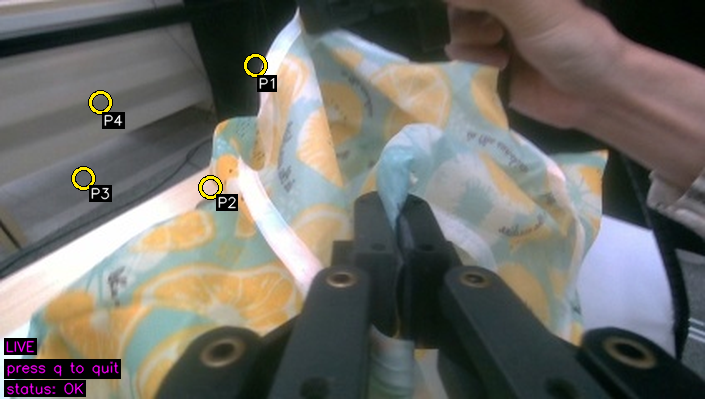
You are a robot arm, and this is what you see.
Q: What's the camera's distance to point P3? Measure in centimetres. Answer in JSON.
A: {"answer_cm": 156}
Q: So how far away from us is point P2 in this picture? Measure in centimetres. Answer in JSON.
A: {"answer_cm": 52}
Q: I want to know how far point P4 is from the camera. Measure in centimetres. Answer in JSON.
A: {"answer_cm": 131}
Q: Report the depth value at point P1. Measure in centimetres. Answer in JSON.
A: {"answer_cm": 135}
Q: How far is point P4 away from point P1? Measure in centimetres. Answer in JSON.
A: {"answer_cm": 58}
